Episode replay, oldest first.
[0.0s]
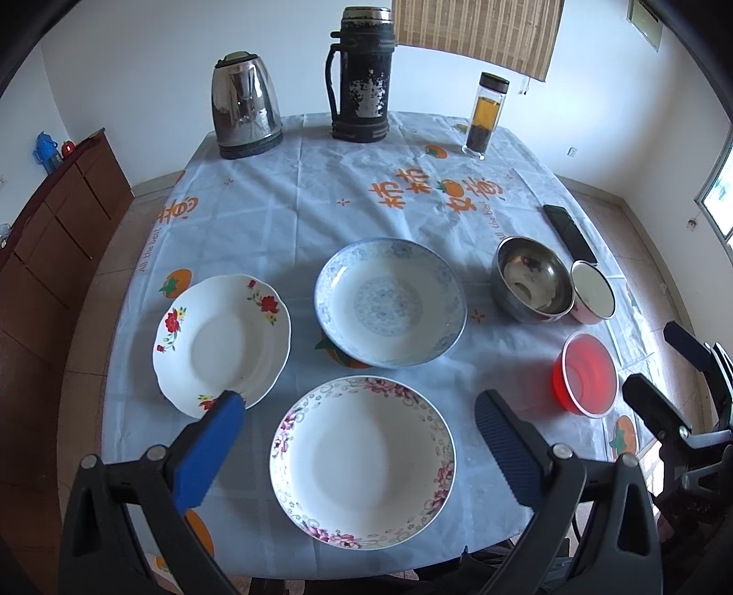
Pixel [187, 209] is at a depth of 17 inches.
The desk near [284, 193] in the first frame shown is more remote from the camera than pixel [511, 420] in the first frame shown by 14 inches.
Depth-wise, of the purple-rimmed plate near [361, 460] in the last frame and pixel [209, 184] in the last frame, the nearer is the purple-rimmed plate near [361, 460] in the last frame.
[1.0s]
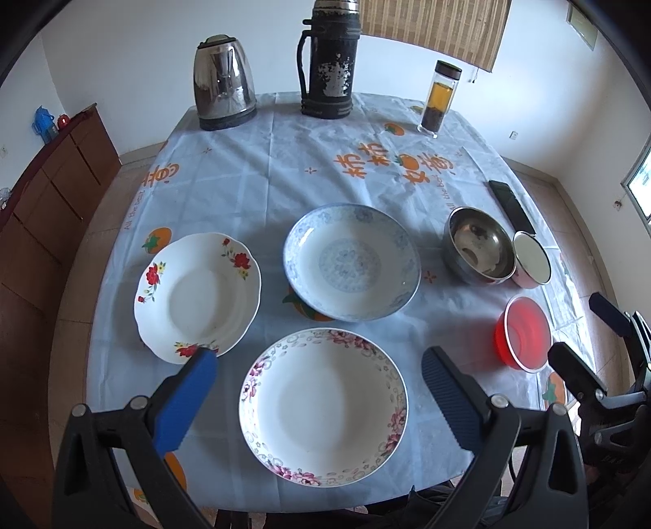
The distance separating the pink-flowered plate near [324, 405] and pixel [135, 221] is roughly 17 inches.
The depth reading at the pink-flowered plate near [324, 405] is 10 inches.
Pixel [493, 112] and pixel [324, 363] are 100 inches apart.
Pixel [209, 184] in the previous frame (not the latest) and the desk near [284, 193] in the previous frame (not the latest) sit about 7 inches from each other.
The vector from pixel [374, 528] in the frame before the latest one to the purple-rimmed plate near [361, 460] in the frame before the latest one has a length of 3 inches.
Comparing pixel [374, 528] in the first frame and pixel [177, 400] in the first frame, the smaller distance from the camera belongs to pixel [374, 528] in the first frame.
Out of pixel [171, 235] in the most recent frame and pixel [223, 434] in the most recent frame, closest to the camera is pixel [223, 434] in the most recent frame.
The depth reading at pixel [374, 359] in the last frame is 10 inches.
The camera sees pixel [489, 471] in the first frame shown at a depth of 10 inches.
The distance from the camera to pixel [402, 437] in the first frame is 10 inches.
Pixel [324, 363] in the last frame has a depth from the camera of 10 inches.
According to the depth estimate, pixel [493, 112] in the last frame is 57 inches from the camera.
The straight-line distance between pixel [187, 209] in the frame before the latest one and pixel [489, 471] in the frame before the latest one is 24 inches.
